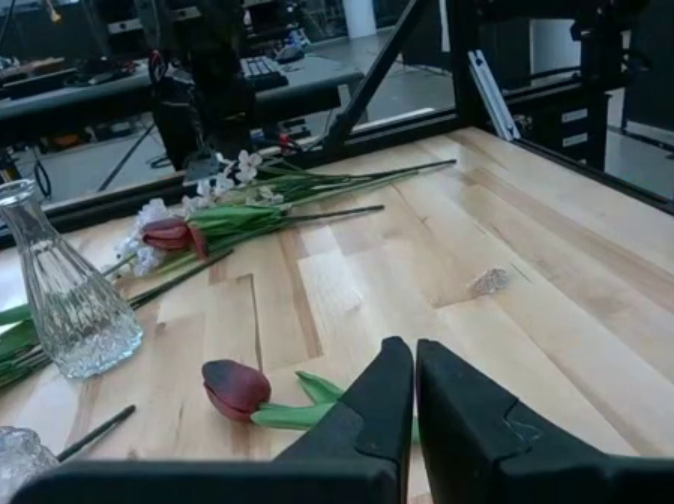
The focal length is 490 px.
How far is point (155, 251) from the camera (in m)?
0.53
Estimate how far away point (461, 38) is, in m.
0.69
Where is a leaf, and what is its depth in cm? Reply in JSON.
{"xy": [320, 389], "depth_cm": 31.2}
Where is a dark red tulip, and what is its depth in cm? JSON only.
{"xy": [236, 383], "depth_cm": 29.6}
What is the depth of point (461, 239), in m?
0.45
